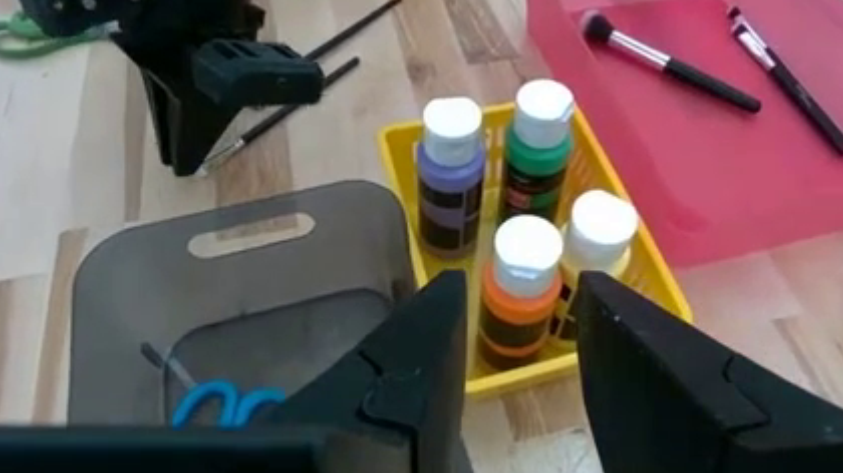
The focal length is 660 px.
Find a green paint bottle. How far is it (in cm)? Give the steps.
Pixel: (538, 139)
Endpoints: (506, 149), (570, 152)
Apparent span = sqrt((570 - 506)^2 + (152 - 149)^2) = 64 px
Actual span ≈ 3.2 cm
Distance from the camera = focal length * actual span / apparent span = 660 * 3.2 / 64 = 33.0 cm
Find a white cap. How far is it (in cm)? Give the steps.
Pixel: (526, 243)
Endpoints: (528, 215), (528, 297)
Apparent span = 297 - 215 = 82 px
Actual span ≈ 3.3 cm
Distance from the camera = focal length * actual span / apparent span = 660 * 3.3 / 82 = 26.6 cm
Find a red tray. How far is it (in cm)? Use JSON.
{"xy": [739, 185], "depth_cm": 41.2}
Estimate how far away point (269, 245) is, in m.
0.313
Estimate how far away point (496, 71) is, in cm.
47.1
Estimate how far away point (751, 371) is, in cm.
6.9
